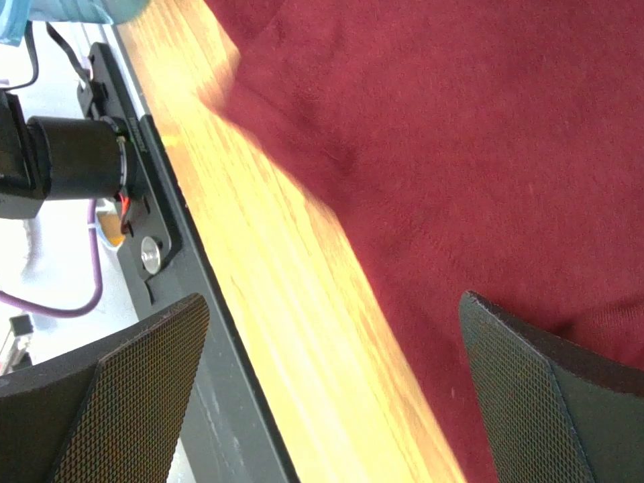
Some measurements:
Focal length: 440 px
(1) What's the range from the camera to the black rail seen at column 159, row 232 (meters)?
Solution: About 0.341 m
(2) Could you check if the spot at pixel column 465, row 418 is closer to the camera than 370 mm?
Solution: Yes
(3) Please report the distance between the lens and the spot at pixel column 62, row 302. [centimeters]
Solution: About 54.3 cm
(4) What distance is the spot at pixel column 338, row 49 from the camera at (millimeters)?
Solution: About 201 mm
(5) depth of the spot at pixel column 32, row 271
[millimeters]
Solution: About 622 mm
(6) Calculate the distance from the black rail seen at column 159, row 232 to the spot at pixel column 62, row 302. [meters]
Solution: About 0.288 m
